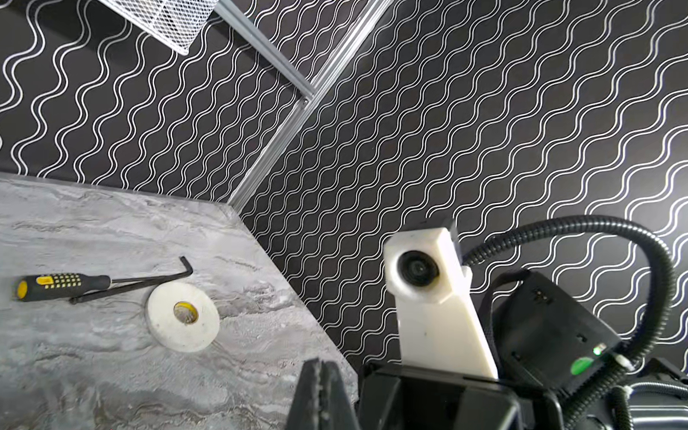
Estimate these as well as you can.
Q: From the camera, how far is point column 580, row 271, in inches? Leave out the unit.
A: 22.3
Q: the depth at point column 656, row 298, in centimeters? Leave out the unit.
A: 15.1
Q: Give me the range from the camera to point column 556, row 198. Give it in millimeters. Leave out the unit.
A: 588
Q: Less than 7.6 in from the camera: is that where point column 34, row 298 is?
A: nope
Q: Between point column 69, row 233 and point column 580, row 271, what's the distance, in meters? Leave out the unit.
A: 0.869
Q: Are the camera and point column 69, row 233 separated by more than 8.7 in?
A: yep
